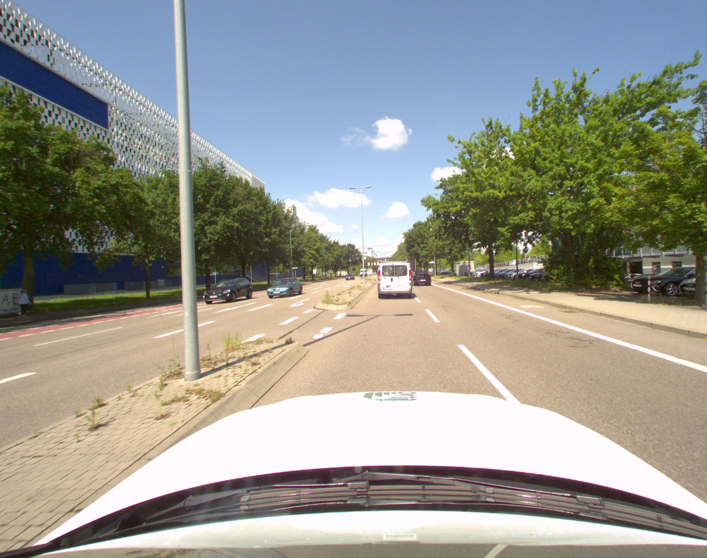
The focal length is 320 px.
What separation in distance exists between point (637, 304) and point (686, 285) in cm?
395

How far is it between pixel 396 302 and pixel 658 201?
1106cm

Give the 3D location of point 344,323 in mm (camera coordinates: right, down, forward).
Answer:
(-218, 1277, 9636)

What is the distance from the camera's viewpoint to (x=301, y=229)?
7394 centimetres

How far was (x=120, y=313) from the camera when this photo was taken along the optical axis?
20829mm

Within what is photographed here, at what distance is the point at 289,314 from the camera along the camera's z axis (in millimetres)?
12597

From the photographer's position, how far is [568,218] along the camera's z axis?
14882 millimetres

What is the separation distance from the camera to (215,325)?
37.2 feet

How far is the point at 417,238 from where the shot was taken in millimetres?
67939

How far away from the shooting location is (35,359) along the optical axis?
7.82 meters

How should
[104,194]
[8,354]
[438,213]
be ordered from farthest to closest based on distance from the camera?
1. [438,213]
2. [104,194]
3. [8,354]

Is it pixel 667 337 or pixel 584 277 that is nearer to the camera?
pixel 667 337

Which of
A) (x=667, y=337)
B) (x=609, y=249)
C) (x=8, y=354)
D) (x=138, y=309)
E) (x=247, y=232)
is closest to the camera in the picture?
(x=667, y=337)

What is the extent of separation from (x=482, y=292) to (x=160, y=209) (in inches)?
1123

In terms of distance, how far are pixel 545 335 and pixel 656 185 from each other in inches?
266

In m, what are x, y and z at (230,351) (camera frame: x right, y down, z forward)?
(-2.09, 1.24, 5.88)

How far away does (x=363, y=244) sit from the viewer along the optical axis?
33985 millimetres

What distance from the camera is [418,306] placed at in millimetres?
13393

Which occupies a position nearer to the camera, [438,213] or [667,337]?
[667,337]

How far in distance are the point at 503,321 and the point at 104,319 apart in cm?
1839

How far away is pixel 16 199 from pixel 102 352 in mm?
16477

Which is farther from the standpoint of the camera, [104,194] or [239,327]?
[104,194]

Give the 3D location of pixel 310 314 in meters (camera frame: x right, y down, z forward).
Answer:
(-1.49, 1.26, 12.00)
